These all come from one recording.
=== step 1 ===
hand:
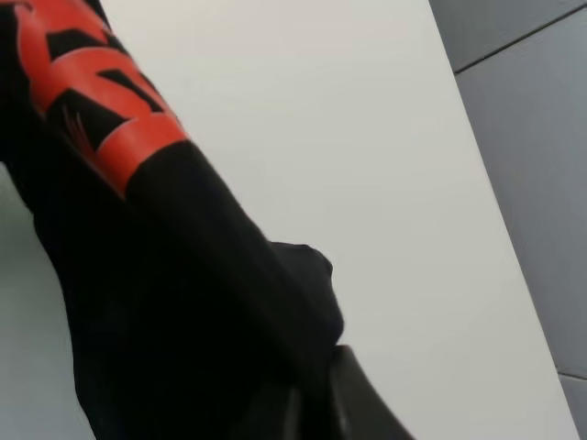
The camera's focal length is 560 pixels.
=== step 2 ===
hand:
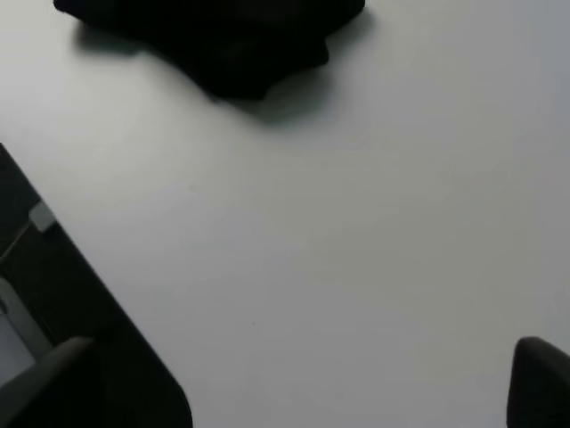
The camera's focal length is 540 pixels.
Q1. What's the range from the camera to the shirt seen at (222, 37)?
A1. about 0.450 m

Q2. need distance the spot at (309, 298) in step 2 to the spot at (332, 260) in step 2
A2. about 0.034 m

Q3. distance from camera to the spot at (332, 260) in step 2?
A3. about 0.405 m

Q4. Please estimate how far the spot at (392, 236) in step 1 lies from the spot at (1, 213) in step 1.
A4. about 0.298 m

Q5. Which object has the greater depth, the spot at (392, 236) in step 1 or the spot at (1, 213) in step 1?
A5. the spot at (392, 236) in step 1

